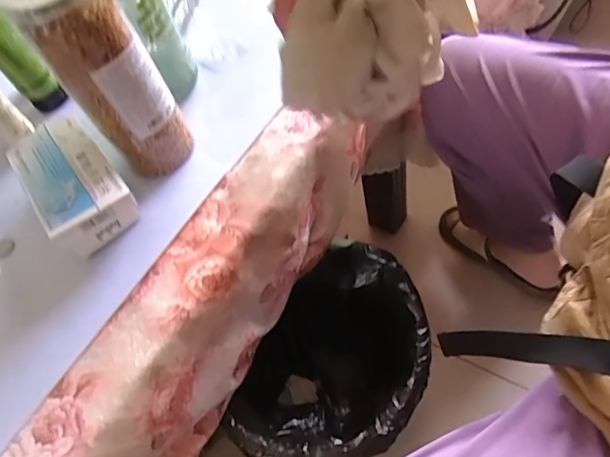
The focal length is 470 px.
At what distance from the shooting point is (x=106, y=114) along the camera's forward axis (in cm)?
40.8

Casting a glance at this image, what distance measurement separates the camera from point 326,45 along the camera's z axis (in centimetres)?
24.1

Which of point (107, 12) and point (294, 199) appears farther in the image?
point (294, 199)

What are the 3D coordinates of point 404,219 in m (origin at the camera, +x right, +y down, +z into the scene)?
(0.197, -0.016, 0.901)

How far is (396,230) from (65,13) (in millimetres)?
681

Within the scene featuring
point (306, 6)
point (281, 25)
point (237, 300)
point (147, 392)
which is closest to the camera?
point (306, 6)

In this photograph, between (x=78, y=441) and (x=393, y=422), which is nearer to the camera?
(x=78, y=441)

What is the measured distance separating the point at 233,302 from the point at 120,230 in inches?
4.79

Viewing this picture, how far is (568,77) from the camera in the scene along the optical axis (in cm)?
45.8

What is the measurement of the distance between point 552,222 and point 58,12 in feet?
2.164

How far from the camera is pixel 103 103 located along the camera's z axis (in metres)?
0.398

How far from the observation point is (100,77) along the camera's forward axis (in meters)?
0.380

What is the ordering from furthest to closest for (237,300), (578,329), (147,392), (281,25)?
(237,300)
(147,392)
(578,329)
(281,25)

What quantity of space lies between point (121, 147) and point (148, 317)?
6.24 inches

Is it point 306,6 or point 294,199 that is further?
point 294,199

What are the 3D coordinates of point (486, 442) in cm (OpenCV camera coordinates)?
(14.7, 17.3, 36.0)

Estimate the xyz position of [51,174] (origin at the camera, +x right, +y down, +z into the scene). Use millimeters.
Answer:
(-218, -46, 428)

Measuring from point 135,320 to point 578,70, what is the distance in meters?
0.484

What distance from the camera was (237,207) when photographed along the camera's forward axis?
1.469 ft

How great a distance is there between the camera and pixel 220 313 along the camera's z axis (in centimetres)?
42.6

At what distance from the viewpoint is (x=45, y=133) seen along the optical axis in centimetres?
45.2

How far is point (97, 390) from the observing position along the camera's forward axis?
371 millimetres

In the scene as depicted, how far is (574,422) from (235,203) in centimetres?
33.7
